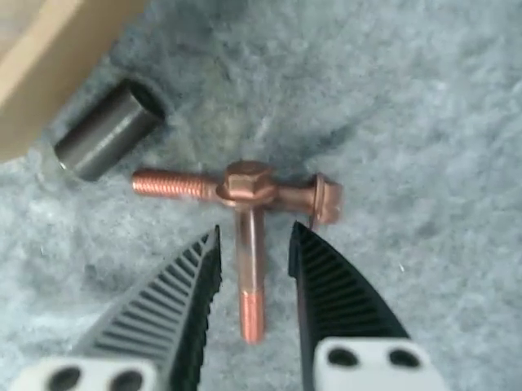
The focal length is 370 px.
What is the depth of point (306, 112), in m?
0.129
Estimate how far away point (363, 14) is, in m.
0.122
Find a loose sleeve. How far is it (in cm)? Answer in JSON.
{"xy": [107, 138], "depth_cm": 11.9}
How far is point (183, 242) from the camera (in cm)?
14.2
